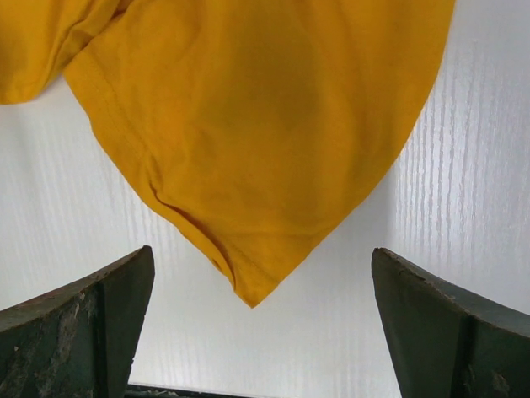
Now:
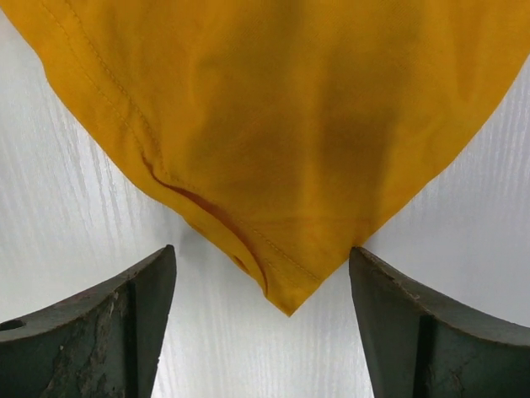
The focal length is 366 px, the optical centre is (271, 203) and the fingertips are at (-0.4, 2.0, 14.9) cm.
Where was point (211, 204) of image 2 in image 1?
[196, 220]
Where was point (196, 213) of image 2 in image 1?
[186, 226]
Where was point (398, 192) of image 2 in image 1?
[328, 218]
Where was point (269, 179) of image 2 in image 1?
[237, 203]
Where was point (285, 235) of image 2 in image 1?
[250, 245]
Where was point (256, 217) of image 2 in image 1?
[229, 231]
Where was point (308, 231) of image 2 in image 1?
[266, 243]
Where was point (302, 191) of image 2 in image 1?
[261, 213]
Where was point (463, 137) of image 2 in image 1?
[372, 177]
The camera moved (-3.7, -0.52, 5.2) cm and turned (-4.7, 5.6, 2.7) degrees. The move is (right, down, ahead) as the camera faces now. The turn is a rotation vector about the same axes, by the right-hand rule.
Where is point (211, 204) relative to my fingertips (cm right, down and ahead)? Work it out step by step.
In image 1: (196, 220)
Lens distortion: small
With the camera's turn undone = (196, 220) rotated by (4.7, -5.6, -2.7) degrees = (158, 194)
Shift in x = 158 - 211 = -53 px
Pixels from centre = 158 - 271 = -113 px
Depth = (focal length * move right - pixels from centre * move ahead) / shift = (366 * (-3.7) - (-113) * 5.2) / (-53) = (-1354.2 - (-587.6)) / (-53) = -766.6 / (-53) = 14.5 cm
Right of the camera = (x - centre x) * depth / focal length = (211 - 271) * 14.5 / 366 = -2.4 cm
Down from the camera = (y - centre y) * depth / focal length = (204 - 203) * 14.5 / 366 = 0.0 cm
Offset = (right, down, depth) - fingertips = (-2.4, 0.0, 14.5) - (-0.4, 2.0, 14.9) = (-2.0, -2.0, -0.4) cm
Between the fingers? maybe
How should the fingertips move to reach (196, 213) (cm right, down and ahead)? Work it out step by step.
In image 1: (186, 226)
Lens distortion: small
With the camera's turn undone = (186, 226) rotated by (4.7, -5.6, -2.7) degrees = (148, 201)
Shift in x = 148 - 196 = -48 px
Pixels from centre = 148 - 271 = -123 px
Depth = (focal length * move right - pixels from centre * move ahead) / shift = (366 * (-3.7) - (-123) * 5.2) / (-48) = (-1354.2 - (-639.6)) / (-48) = -714.6 / (-48) = 14.9 cm
Right of the camera = (x - centre x) * depth / focal length = (196 - 271) * 14.9 / 366 = -3.1 cm
Down from the camera = (y - centre y) * depth / focal length = (213 - 203) * 14.9 / 366 = 0.4 cm
Offset = (right, down, depth) - fingertips = (-3.1, 0.4, 14.9) - (-0.4, 2.0, 14.9) = (-2.7, -1.6, 0.0) cm
Between the fingers? maybe
